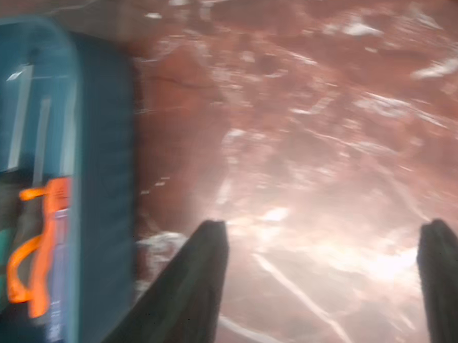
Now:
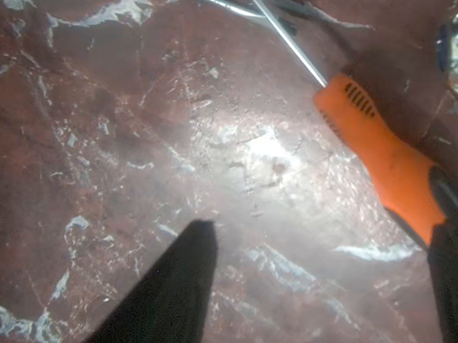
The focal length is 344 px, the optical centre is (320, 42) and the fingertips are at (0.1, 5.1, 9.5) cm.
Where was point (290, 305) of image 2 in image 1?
[396, 130]
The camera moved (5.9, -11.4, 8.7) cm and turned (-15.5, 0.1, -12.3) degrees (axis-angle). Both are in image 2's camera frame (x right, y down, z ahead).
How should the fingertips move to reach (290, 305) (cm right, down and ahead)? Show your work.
In image 1: (396, 130)
Lens distortion: small
With the camera's turn undone = (396, 130) rotated by (15.5, -0.1, 12.3) degrees = (383, 49)
Parallax in y = 49 − 305 = -256 px
Pixels from centre = 49 − 42 = 7 px
Depth = (focal length × move down − pixels from centre × move ahead) ÷ parallax = (344 × (-11.4) − 7 × 8.7) ÷ (-256) = (-3921.6 − 60.9) ÷ (-256) = -3982.5 ÷ (-256) = 15.6 cm
Right of the camera ≈ -1.3 cm
Down from the camera ≈ 11.2 cm
From the fingertips = (right, down, depth) − fingertips = (-1.3, 11.2, 15.6) − (0.1, 5.1, 9.5) = (-1.4, 6.1, 6.1) cm
Between the fingers? no
